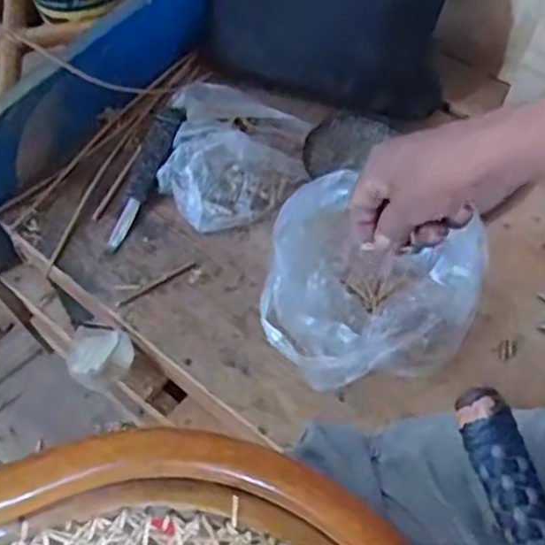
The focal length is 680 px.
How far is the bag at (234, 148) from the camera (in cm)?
60.1
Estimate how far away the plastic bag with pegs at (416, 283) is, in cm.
52.5
